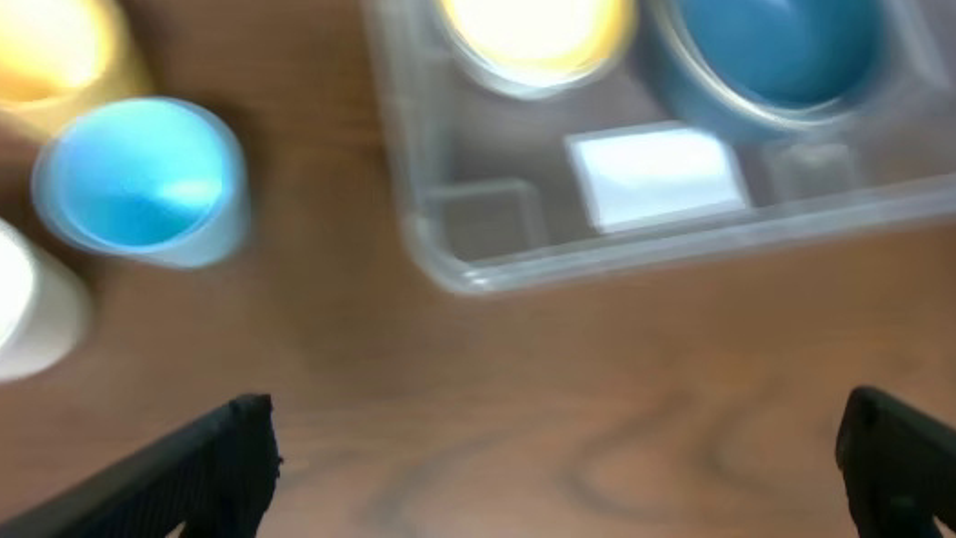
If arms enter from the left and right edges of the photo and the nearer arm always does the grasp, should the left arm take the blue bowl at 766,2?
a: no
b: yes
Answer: a
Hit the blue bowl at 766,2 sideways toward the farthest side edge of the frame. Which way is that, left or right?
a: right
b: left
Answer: b
